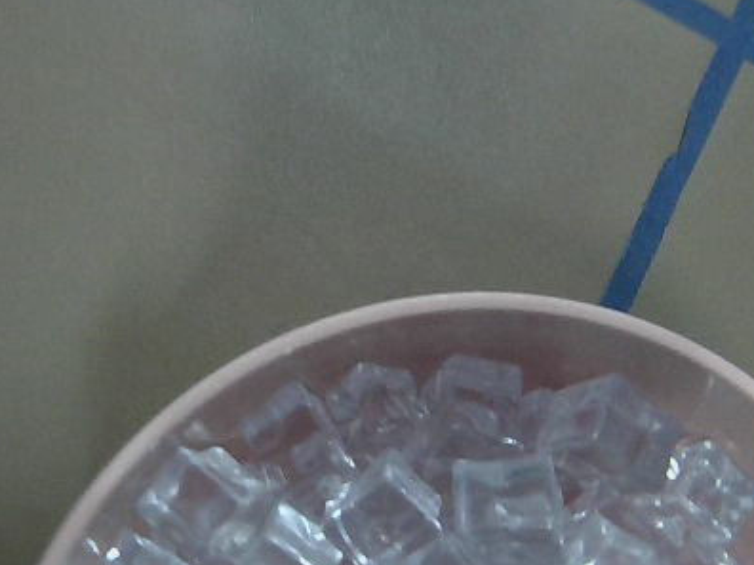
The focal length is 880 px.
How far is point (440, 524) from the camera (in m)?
0.221
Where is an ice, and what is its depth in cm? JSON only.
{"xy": [385, 516], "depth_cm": 22.4}
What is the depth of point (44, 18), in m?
0.269
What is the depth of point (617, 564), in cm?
22.1
